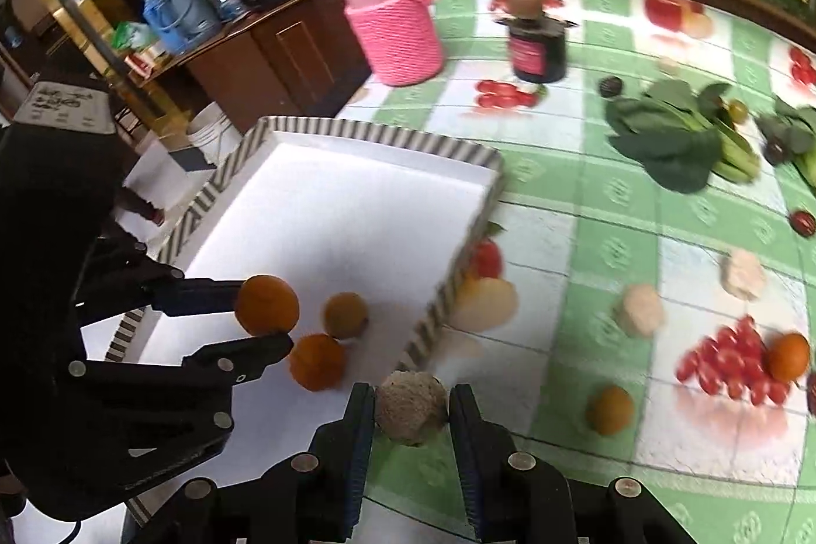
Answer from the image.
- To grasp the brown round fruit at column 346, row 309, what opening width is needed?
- 2.6 centimetres
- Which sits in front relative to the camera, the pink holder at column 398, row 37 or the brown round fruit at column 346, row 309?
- the brown round fruit
